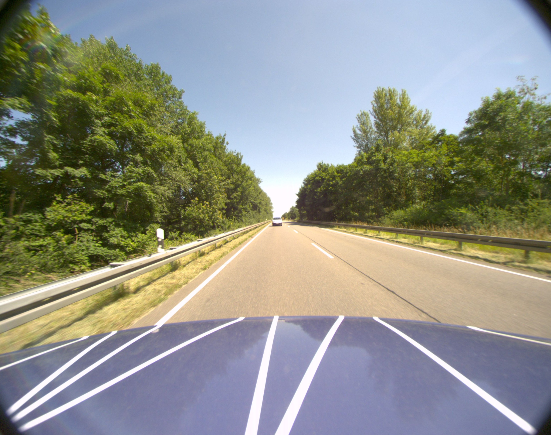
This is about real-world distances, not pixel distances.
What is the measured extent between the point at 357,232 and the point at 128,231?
16613 mm

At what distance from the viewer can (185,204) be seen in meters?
22.1

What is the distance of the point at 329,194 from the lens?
119 ft

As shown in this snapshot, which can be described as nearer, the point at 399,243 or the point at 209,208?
the point at 399,243

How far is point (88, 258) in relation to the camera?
8.41 m

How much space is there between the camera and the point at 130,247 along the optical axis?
962 centimetres

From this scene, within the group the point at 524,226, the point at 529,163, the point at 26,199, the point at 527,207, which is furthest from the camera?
the point at 529,163

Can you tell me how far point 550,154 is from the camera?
13955mm

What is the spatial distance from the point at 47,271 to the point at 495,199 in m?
23.5

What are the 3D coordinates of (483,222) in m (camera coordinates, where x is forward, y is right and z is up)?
(11.94, 12.79, -0.15)

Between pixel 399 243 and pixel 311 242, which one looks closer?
pixel 399 243

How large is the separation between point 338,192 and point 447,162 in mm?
12790

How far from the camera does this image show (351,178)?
25193mm

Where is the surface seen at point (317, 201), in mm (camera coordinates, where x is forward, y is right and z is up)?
(35040, 7481, 3273)

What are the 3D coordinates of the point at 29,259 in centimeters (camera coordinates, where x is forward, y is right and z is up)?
(593, -758, -121)

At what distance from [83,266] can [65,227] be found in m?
1.88

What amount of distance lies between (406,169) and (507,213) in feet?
43.6

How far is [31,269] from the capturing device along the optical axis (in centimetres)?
627

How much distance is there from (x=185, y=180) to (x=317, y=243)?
36.6 ft

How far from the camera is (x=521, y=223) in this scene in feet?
35.2

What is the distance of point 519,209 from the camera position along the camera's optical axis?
10.9m

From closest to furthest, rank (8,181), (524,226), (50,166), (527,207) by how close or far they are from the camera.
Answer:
(50,166) → (8,181) → (524,226) → (527,207)

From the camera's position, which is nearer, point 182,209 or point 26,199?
point 26,199
